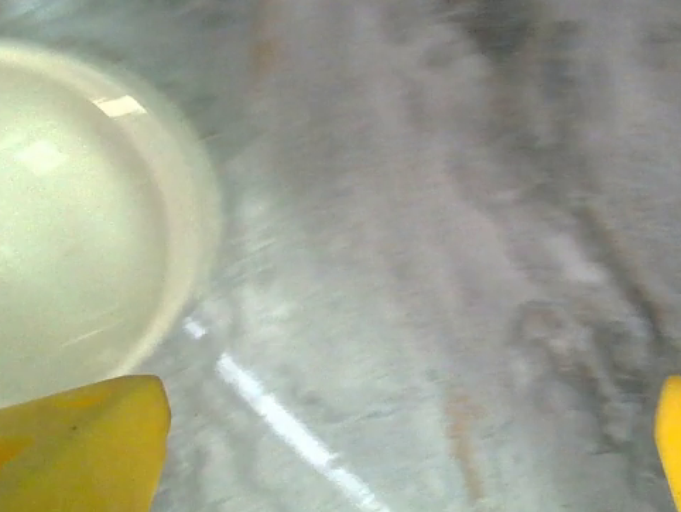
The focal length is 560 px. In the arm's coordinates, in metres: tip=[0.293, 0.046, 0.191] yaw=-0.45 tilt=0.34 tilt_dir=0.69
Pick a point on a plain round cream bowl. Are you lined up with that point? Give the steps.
Plain round cream bowl: at (81, 194)
Going straight down, the gripper lands at: (358, 221)
Error right in the image: about -0.121 m
Error up in the image: about 0.017 m
Image right, in the arm's axes = (cos(yaw), sin(yaw)) = (cos(-0.45), sin(-0.45)) = (0.900, -0.435)
Image up, in the arm's axes = (-sin(yaw), cos(yaw)) = (0.435, 0.900)
Move = error right * image right + error up * image up = -0.121 * (0.900, -0.435) + 0.017 * (0.435, 0.900) = (-0.102, 0.068) m
New position = tip + move = (0.293, 0.046) + (-0.102, 0.068) = (0.191, 0.114) m
Distance to move = sqrt((-0.102)^2 + 0.068^2) = 0.123 m
Lined up (within 0.02 m)? 0.123 >= 0.02, so no
